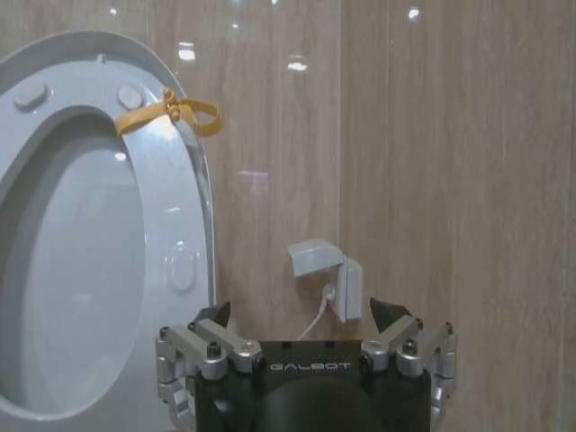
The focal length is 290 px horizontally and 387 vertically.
Where along the depth axis is the spot at pixel (56, 375), counting from the camera? Answer in a sentence.
Answer: I'd estimate 385 millimeters.
which of the spot at pixel (168, 229) and the spot at pixel (534, 89) does the camera see from farther away
Tell me briefly.
Answer: Looks like the spot at pixel (168, 229).
For the log: distance between the spot at pixel (139, 49) and the spot at pixel (534, 89)? Tell me briefly.
Answer: approx 496 millimeters
